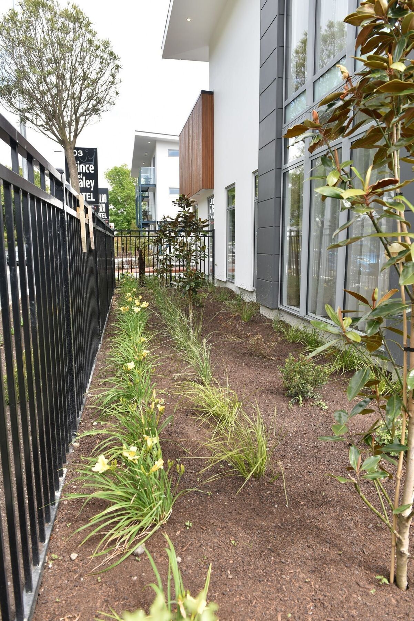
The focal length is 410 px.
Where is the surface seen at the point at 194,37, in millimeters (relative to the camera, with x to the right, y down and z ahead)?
(-406, -8915, 13383)

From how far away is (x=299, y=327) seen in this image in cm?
609

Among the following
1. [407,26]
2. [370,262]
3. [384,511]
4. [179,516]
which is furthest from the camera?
[370,262]

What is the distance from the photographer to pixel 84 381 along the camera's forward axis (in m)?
3.70

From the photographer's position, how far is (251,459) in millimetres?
2357

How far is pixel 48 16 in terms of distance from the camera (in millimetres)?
12516

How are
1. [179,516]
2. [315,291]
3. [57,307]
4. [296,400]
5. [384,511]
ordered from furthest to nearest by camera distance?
[315,291], [296,400], [57,307], [179,516], [384,511]

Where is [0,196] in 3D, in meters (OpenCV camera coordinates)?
(-0.70, -0.39, 1.38)

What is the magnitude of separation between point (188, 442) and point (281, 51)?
6665 mm

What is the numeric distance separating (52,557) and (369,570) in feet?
4.53

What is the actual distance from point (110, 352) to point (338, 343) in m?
2.72

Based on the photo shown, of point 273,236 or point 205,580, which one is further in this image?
point 273,236

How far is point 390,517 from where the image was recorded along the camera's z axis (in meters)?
2.10

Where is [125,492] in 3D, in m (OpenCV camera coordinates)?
(-0.41, 0.92, 2.07)

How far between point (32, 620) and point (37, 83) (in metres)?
14.5

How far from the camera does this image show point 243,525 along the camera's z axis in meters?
2.02

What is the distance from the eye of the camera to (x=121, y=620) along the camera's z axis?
1.42 metres

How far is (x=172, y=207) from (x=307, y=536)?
106ft

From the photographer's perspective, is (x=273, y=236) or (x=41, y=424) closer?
(x=41, y=424)

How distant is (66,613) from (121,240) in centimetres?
1320

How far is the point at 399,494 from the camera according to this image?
2.26 meters

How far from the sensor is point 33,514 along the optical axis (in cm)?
171

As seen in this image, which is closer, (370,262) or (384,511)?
(384,511)
